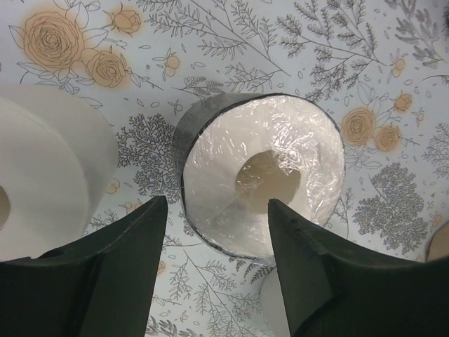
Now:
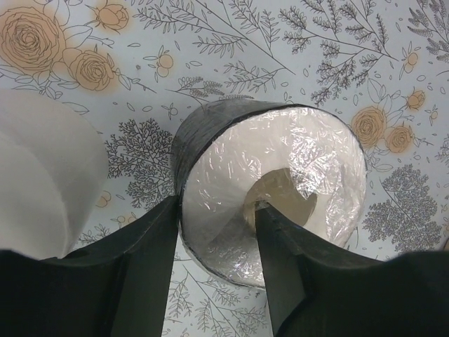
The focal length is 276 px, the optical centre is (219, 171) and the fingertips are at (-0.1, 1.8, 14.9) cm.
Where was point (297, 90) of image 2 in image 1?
[292, 91]
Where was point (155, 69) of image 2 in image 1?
[163, 69]
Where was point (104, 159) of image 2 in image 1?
[114, 149]
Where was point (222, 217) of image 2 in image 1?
[219, 197]
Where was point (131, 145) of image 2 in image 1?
[139, 137]
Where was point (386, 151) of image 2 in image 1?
[375, 149]
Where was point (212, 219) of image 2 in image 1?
[211, 198]
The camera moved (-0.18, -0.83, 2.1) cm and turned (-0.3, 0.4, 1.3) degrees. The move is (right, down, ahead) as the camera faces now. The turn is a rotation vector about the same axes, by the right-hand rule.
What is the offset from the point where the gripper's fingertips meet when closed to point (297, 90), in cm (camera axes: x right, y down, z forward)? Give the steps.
In image 1: (292, 91)
Lens distortion: small
Corrected for the turn = (292, 91) rotated by (0.3, -0.4, -1.3) degrees = (288, 88)
Shift in x = 288 - 297 = -9 px, too small to triangulate
Depth ≈ 23.1 cm
Right of the camera = (x - centre x) * depth / focal length = (297 - 219) * 23.1 / 276 = 6.5 cm
Down from the camera = (y - centre y) * depth / focal length = (90 - 171) * 23.1 / 276 = -6.8 cm
From the fingertips = (right, down, depth) - fingertips = (6.5, -6.8, 23.1) - (-0.1, 1.8, 14.9) = (6.6, -8.6, 8.2) cm
Between the fingers? no
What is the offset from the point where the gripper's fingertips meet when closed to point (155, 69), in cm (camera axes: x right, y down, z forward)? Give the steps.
In image 1: (163, 69)
Lens distortion: small
Corrected for the turn = (163, 69) rotated by (0.3, -0.4, -1.3) degrees = (159, 69)
Shift in x = 159 - 155 = 4 px, too small to triangulate
Depth ≈ 20.2 cm
Right of the camera = (x - centre x) * depth / focal length = (155 - 219) * 20.2 / 276 = -4.7 cm
Down from the camera = (y - centre y) * depth / focal length = (69 - 171) * 20.2 / 276 = -7.5 cm
From the fingertips = (right, down, depth) - fingertips = (-4.7, -7.5, 20.2) - (-0.1, 1.8, 14.9) = (-4.6, -9.3, 5.3) cm
Between the fingers? no
